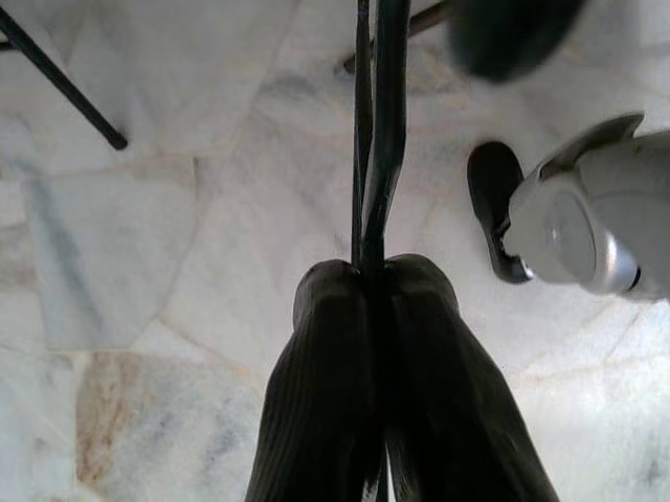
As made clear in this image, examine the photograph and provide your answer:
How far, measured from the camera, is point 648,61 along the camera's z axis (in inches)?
20.14

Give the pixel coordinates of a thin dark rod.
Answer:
[379,114]

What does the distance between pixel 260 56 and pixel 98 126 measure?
26.0 cm

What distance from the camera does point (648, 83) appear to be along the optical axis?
51.3cm

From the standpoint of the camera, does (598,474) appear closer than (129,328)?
Yes

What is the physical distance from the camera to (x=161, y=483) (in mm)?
743

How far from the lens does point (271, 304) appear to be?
0.65 metres

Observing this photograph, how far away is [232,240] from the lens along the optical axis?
2.130ft

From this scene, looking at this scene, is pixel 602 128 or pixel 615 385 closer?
pixel 602 128

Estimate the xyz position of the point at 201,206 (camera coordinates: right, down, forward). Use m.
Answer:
(-0.215, -0.069, 0.654)

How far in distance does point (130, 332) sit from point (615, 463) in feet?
2.50

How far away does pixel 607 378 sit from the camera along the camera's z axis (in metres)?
0.56

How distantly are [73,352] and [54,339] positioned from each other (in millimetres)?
45

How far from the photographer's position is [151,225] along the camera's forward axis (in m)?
0.68

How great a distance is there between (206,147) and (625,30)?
57.5cm

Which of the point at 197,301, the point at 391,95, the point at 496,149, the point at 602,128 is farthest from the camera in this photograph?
the point at 197,301

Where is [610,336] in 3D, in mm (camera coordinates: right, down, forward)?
(358, 113, 557)

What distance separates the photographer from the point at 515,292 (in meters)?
0.57
